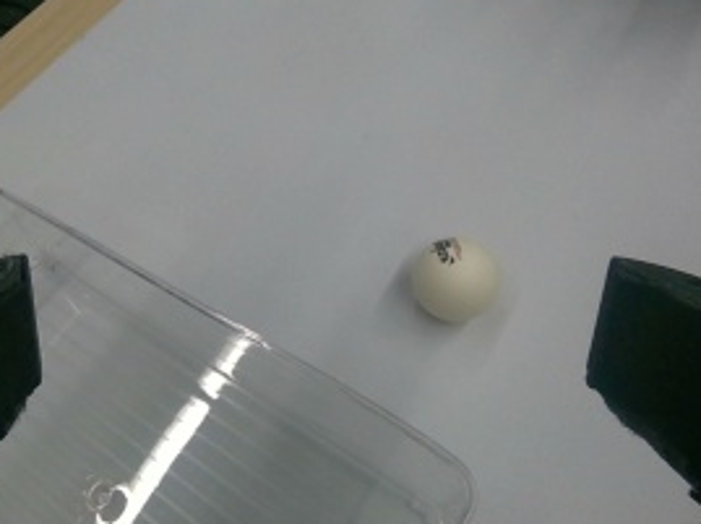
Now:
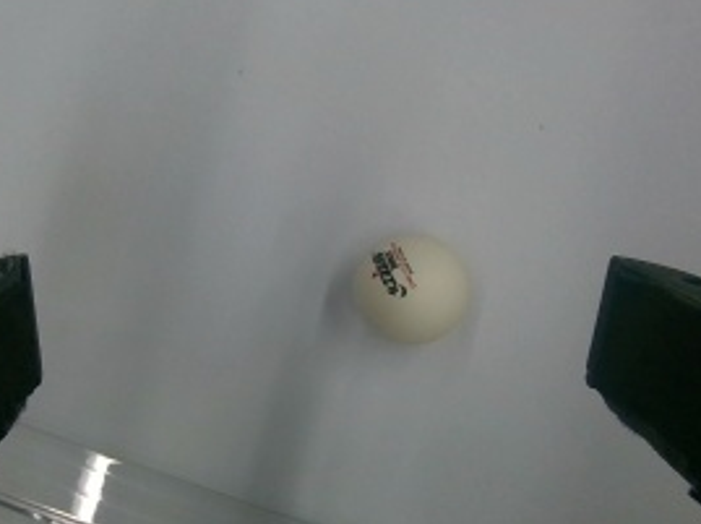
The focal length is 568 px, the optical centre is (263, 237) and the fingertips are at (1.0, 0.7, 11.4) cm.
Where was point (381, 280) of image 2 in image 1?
[437, 253]
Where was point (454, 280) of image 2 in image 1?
[488, 269]
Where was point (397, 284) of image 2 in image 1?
[448, 255]
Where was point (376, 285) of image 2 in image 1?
[432, 259]
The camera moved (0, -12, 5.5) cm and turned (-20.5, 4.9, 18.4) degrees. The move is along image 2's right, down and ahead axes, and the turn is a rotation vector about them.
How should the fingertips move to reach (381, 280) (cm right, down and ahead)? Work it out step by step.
Same point in image 1: (437, 253)
Lens distortion: small
Without the rotation = (437, 253) rotated by (20.5, -4.9, -18.4) degrees = (358, -4)
Parallax in y = -4 - 280 = -284 px
Pixels from centre = -4 - 237 = -241 px
Depth = (focal length * move down - pixels from centre * move ahead) / parallax = (568 * (-12) - (-241) * 5.5) / (-284) = (-6816 - (-1325.5)) / (-284) = -5490.5 / (-284) = 19.3 cm
Right of the camera = (x - centre x) * depth / focal length = (381 - 263) * 19.3 / 568 = 4.0 cm
Down from the camera = (y - centre y) * depth / focal length = (280 - 237) * 19.3 / 568 = 1.5 cm
From the fingertips = (right, down, depth) - fingertips = (4.0, 1.5, 19.3) - (1.0, 0.7, 11.4) = (3.0, 0.8, 7.9) cm
If I closed now, would that point be between the fingertips? no
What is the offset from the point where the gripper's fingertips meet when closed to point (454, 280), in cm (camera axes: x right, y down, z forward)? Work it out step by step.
Same point in image 1: (488, 269)
Lens distortion: small
Without the rotation = (488, 269) rotated by (20.5, -4.9, -18.4) degrees = (412, -4)
Parallax in y = -4 - 280 = -284 px
Pixels from centre = -4 - 237 = -241 px
Depth = (focal length * move down - pixels from centre * move ahead) / parallax = (568 * (-12) - (-241) * 5.5) / (-284) = (-6816 - (-1325.5)) / (-284) = -5490.5 / (-284) = 19.3 cm
Right of the camera = (x - centre x) * depth / focal length = (454 - 263) * 19.3 / 568 = 6.5 cm
Down from the camera = (y - centre y) * depth / focal length = (280 - 237) * 19.3 / 568 = 1.5 cm
From the fingertips = (right, down, depth) - fingertips = (6.5, 1.5, 19.3) - (1.0, 0.7, 11.4) = (5.5, 0.8, 7.9) cm
If I closed now, would that point be between the fingertips? no
